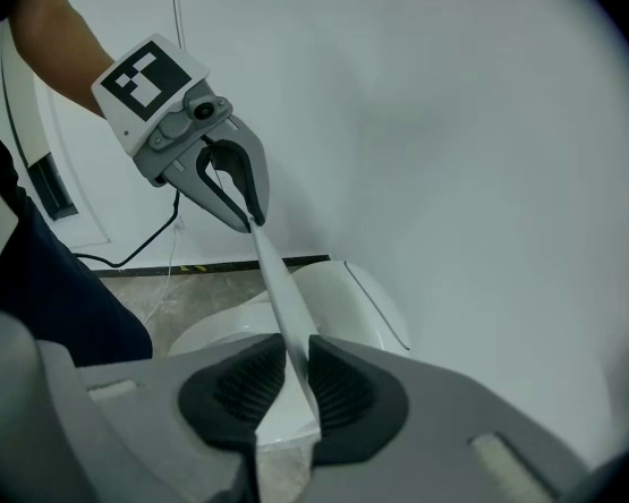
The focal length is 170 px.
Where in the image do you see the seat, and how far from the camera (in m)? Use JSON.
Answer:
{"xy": [218, 330], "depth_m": 0.424}

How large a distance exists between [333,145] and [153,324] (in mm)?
1307

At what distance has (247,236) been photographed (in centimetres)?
91.0

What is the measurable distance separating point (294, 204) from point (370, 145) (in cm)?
46.4

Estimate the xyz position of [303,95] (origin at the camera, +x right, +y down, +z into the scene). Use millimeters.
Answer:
(-31, -600, 519)

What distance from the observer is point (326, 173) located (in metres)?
0.791

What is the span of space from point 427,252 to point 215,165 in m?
0.579

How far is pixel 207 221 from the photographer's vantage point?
76.7 centimetres

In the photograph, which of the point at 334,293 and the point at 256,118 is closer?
the point at 334,293

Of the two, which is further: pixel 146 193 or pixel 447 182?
pixel 146 193

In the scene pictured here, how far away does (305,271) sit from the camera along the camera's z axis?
0.495 meters

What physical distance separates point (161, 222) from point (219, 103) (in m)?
0.901

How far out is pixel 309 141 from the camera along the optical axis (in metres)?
0.660

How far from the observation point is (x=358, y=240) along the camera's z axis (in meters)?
0.852

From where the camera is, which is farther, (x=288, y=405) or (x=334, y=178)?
(x=334, y=178)

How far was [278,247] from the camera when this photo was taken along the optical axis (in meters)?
1.044

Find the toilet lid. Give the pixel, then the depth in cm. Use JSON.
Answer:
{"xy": [346, 306], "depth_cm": 39.7}

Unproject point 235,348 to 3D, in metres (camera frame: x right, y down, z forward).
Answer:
(-0.041, 0.052, 0.078)

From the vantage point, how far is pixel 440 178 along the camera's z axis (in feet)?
1.371
